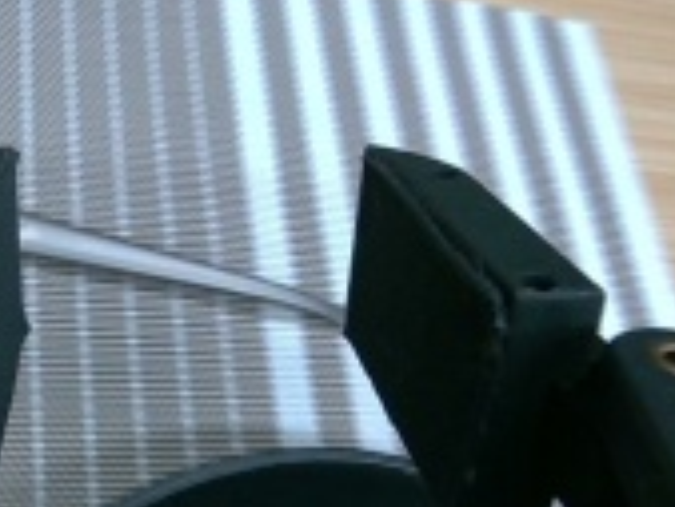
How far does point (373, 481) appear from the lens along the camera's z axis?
0.674 ft

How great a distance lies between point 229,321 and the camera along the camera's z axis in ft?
0.75

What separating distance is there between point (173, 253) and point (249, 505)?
68 mm

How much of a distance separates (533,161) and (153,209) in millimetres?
135

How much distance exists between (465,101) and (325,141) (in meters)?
0.06

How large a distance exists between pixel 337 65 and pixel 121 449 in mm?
144

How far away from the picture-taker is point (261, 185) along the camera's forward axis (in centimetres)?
25.1

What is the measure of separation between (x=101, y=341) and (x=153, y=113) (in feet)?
0.23

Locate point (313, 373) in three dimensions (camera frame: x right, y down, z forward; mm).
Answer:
(-7, 32, 234)

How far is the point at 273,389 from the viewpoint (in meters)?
0.23

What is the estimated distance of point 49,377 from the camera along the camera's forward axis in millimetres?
199

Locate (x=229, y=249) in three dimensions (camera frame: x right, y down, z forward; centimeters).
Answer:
(-3.0, -0.1, 23.7)

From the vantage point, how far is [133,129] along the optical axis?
0.780 feet

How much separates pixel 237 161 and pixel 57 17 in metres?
0.07

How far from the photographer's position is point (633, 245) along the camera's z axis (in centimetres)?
31.1

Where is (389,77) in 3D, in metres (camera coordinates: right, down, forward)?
(0.015, -0.057, 0.291)

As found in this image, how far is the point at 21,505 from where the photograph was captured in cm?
18.5

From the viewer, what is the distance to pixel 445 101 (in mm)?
298
